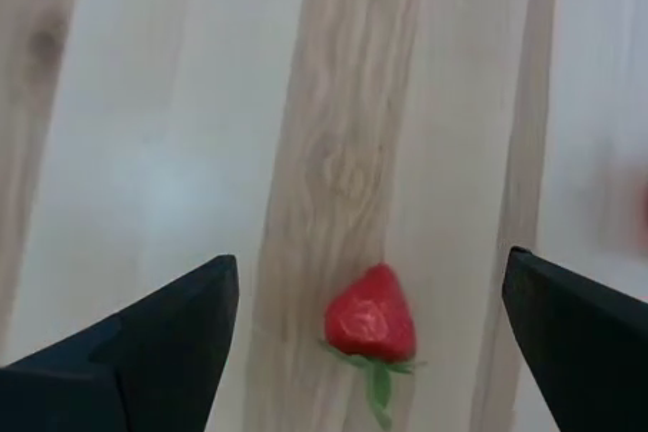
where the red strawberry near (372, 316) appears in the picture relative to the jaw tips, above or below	Below.
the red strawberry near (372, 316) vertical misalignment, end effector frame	Down by 3 centimetres.
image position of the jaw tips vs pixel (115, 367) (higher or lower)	Higher.
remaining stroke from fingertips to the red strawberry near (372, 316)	3 centimetres.
